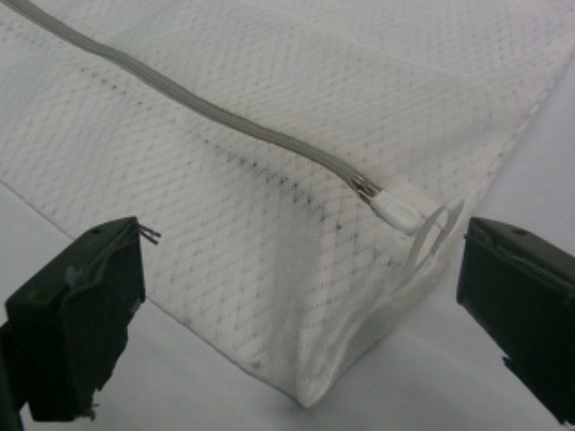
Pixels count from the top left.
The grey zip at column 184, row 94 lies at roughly 20.5 centimetres from the camera.
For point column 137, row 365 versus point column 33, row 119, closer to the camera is point column 137, row 365.
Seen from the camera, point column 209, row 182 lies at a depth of 17.8 centimetres.
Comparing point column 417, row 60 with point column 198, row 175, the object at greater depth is point column 417, row 60.
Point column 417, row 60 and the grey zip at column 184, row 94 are 12.8 centimetres apart.
